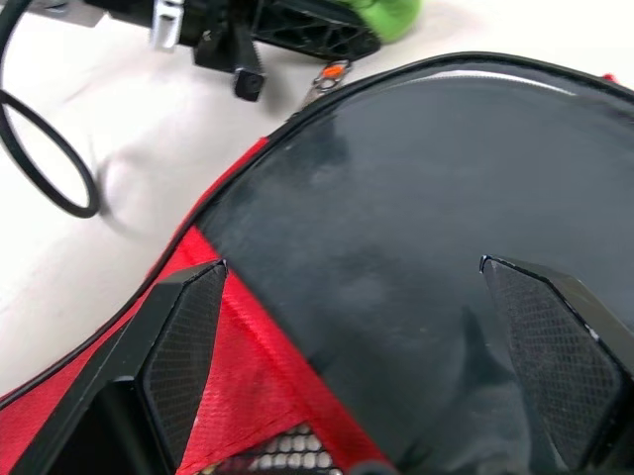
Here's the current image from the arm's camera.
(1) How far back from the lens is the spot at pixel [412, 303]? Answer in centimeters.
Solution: Its depth is about 12.5 centimeters.
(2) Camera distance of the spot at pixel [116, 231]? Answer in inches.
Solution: Around 7.6 inches.
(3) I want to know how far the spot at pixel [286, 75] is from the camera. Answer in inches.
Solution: 8.8 inches, roughly.
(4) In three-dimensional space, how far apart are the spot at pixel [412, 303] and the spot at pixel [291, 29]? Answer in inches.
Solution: roughly 5.6 inches
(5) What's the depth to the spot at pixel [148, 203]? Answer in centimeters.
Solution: The camera is 19.8 centimeters from the spot at pixel [148, 203].
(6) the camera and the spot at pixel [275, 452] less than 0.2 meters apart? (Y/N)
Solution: Y
